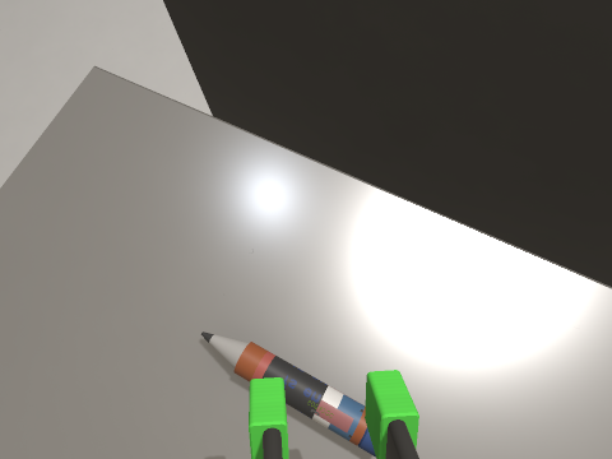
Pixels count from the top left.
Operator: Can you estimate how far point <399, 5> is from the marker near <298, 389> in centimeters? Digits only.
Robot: 21.6
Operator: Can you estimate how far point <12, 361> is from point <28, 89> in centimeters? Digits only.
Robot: 112.7
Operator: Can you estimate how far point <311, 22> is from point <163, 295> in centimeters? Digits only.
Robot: 20.3
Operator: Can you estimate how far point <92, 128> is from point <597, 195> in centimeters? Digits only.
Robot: 35.0
